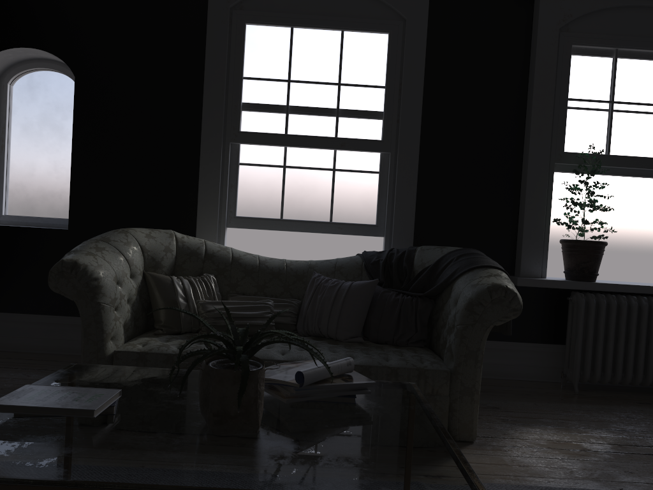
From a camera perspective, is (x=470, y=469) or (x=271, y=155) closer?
(x=470, y=469)

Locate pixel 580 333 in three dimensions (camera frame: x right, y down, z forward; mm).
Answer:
(2071, 628, 4607)

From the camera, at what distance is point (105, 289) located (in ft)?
10.9

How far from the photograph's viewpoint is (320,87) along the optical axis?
15.8 feet

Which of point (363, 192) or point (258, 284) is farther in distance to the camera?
point (363, 192)

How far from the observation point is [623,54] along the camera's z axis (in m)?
4.84

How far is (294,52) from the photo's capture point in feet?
15.7

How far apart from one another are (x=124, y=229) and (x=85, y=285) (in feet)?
2.61

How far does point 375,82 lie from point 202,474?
4046mm

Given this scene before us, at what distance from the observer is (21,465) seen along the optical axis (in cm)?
136

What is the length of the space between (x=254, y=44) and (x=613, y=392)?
4.20 metres

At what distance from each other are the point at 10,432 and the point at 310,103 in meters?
3.78

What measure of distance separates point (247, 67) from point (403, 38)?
4.42 ft

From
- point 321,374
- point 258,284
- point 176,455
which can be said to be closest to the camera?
point 176,455

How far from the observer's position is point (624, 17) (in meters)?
4.81

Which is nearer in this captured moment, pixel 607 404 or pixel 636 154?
pixel 607 404

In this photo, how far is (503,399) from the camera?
14.1 feet

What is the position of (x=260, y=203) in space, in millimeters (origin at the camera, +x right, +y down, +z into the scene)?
(-570, -453, 4884)

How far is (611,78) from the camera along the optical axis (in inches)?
191

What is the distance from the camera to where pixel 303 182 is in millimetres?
4884

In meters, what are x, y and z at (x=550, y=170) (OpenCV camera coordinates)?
(1.92, -0.73, 4.83)

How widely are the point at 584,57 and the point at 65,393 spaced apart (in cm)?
480

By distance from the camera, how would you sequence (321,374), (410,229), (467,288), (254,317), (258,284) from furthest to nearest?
(410,229) > (258,284) > (254,317) > (467,288) > (321,374)
